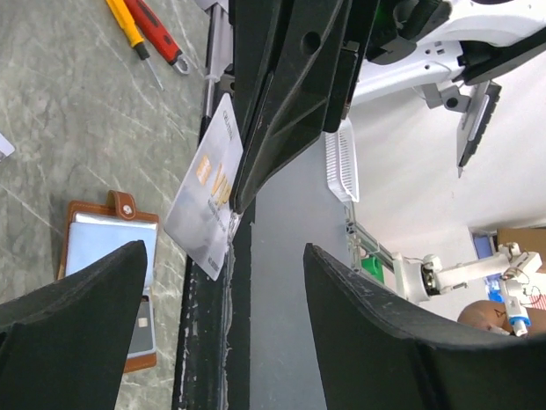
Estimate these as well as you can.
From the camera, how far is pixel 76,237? I'd estimate 322 millimeters.
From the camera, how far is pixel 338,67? I'd estimate 198 millimeters.
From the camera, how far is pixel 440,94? I'd estimate 889 millimeters.
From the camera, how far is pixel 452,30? I'd estimate 391 millimeters.
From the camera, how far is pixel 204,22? I'd estimate 649 millimeters.
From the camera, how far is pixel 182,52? I'd estimate 551 millimeters.
